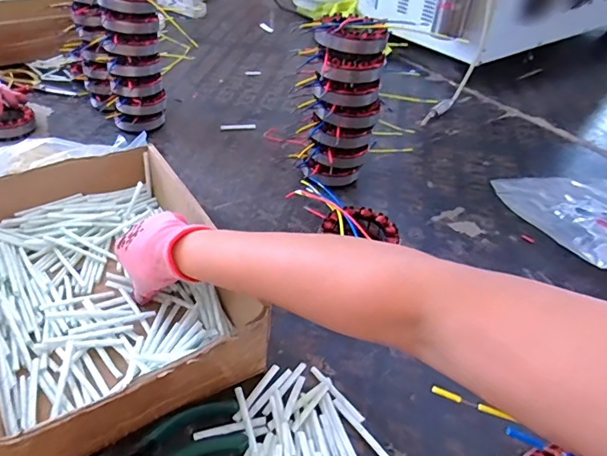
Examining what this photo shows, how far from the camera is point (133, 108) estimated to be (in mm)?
691

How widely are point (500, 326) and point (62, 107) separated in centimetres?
82.1

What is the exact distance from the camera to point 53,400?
37.4cm

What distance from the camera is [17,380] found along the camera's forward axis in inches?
14.82

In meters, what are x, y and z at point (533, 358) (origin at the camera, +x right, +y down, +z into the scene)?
(0.109, 0.062, 0.242)

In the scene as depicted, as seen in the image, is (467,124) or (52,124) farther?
(467,124)

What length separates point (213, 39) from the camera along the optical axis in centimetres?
109.9

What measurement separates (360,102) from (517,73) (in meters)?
0.639

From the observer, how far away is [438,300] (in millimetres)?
269

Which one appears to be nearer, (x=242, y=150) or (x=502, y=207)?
(x=502, y=207)

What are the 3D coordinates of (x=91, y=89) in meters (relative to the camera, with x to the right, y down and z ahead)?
(-0.387, -0.251, 0.748)

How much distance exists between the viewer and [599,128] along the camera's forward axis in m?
0.864

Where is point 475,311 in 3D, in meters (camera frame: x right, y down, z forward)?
(0.090, 0.044, 0.261)

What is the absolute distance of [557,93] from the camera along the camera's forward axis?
0.976 meters

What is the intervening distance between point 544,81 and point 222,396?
37.91 inches

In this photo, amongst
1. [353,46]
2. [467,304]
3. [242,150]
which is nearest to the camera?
[467,304]

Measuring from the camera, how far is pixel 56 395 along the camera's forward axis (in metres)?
0.377

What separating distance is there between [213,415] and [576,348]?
280 mm

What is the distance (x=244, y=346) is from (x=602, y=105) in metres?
0.899

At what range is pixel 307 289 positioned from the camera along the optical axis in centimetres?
31.2

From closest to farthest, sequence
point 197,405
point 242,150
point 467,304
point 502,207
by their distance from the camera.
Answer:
point 467,304, point 197,405, point 502,207, point 242,150

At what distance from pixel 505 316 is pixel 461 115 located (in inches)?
26.86
